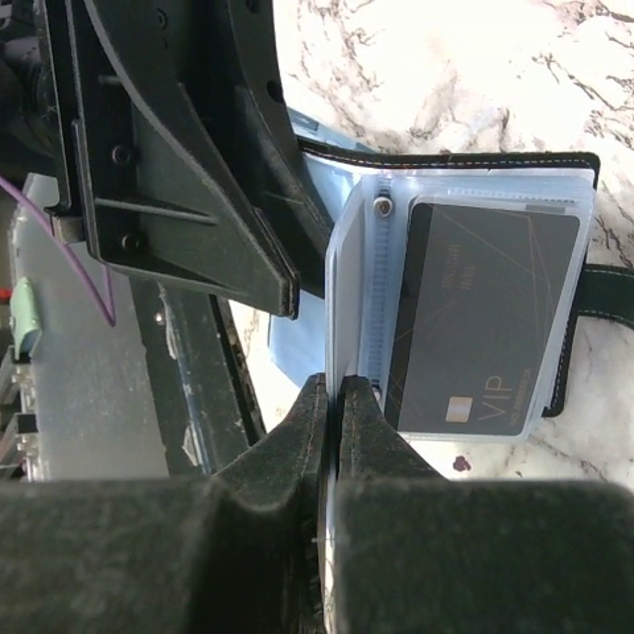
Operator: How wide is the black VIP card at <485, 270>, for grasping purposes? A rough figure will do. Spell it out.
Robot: Five centimetres.
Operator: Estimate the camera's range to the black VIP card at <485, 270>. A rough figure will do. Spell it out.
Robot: Sixteen centimetres.
